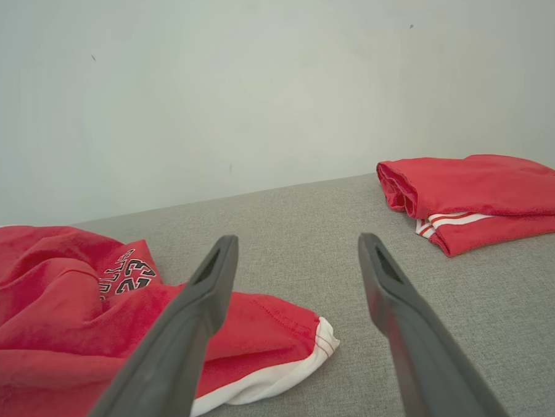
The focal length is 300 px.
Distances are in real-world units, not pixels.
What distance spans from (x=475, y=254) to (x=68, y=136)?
27.54 inches

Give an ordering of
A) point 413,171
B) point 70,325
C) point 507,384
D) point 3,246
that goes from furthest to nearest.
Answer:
point 413,171
point 3,246
point 70,325
point 507,384

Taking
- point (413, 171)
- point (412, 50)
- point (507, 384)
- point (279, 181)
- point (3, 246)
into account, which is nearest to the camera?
point (507, 384)

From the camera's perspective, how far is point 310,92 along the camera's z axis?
0.551 metres

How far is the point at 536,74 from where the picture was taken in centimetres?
51.0

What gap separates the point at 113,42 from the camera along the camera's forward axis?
0.535m

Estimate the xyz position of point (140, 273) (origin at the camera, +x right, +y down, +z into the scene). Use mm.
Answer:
(-112, 54, 262)

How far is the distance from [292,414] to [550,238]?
267 mm

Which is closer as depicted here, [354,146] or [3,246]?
[3,246]

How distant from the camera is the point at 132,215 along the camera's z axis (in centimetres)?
48.5

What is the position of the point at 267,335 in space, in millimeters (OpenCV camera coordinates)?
(-6, 81, 196)

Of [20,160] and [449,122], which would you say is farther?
[20,160]

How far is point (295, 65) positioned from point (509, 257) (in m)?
0.446

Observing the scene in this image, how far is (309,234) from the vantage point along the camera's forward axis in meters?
0.321

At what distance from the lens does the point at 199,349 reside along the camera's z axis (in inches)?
3.03

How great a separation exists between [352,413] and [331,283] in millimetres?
100

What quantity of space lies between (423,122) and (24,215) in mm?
856

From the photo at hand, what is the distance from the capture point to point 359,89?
54.4 centimetres

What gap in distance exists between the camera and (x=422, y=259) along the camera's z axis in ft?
0.840

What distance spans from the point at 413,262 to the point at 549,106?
1.809ft

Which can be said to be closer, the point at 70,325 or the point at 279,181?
the point at 70,325

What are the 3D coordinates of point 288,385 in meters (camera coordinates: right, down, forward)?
(0.007, 0.109, 0.186)

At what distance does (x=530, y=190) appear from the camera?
28.4 cm
